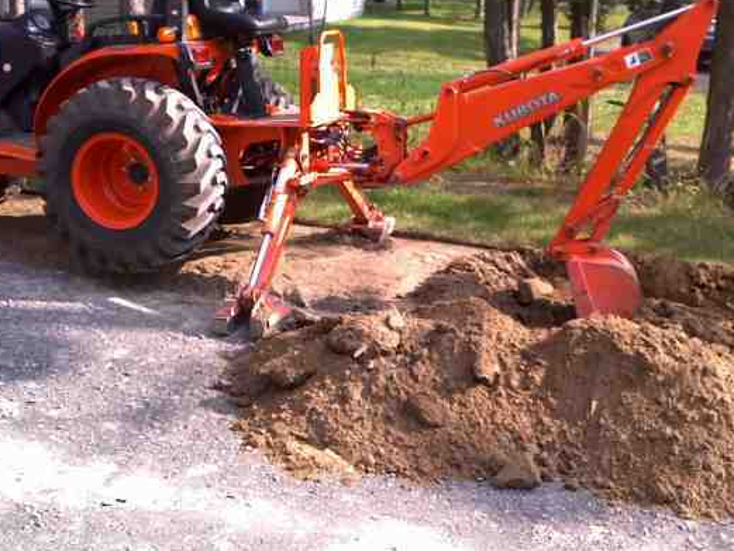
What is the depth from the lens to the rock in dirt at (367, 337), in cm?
493.0
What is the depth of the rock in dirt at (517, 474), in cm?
419.5
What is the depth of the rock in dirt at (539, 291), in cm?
612.9
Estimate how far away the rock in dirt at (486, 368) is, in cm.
468.9
